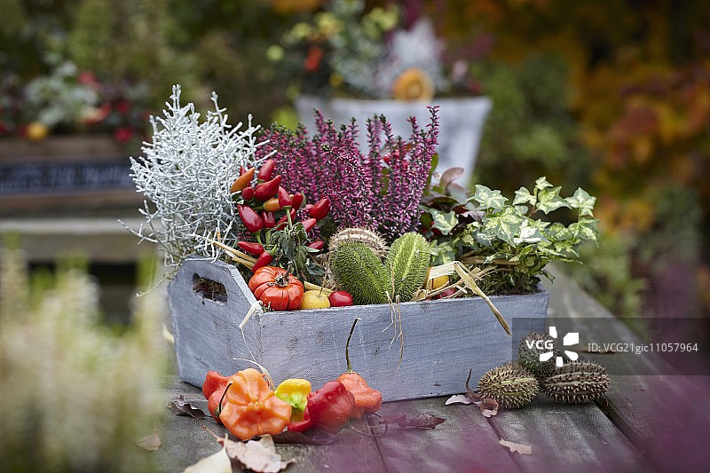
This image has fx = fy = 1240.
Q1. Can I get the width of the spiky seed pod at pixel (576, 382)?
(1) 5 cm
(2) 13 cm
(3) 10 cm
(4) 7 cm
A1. 1

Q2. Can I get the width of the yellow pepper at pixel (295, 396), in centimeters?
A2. 4 cm

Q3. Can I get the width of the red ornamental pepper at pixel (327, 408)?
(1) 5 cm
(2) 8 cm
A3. 1

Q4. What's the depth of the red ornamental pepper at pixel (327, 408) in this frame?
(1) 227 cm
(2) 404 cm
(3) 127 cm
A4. 3

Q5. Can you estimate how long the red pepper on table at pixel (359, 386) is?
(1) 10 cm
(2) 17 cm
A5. 1

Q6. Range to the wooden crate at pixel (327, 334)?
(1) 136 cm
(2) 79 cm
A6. 1

